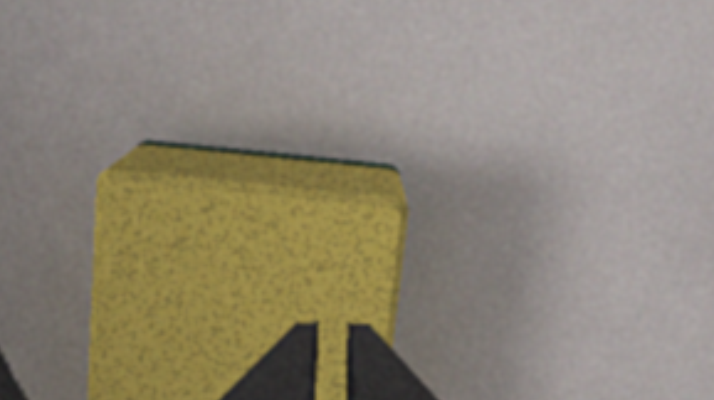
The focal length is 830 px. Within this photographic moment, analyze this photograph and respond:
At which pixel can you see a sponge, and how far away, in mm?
(223, 300), 192 mm

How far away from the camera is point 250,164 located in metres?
0.205

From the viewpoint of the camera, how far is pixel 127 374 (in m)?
0.197

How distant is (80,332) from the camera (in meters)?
0.235

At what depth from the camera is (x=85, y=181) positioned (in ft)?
0.734

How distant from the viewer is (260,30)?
21.4 cm

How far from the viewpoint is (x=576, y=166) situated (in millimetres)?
224
